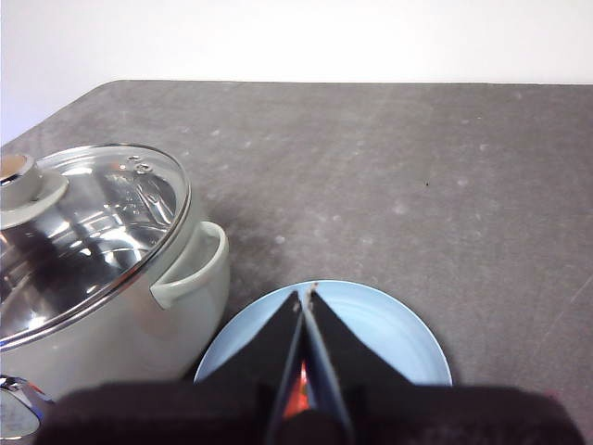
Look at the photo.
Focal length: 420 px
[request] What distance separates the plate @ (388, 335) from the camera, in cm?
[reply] Estimated at 36.2 centimeters.
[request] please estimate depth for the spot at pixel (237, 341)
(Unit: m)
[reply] Around 0.372 meters.
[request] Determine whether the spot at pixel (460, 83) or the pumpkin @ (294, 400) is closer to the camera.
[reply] Closer: the pumpkin @ (294, 400)
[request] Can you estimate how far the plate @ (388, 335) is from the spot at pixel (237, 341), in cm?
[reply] About 13.3 centimeters.
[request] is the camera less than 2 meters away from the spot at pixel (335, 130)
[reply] Yes
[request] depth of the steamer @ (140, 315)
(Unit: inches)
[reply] Close to 11.5 inches.
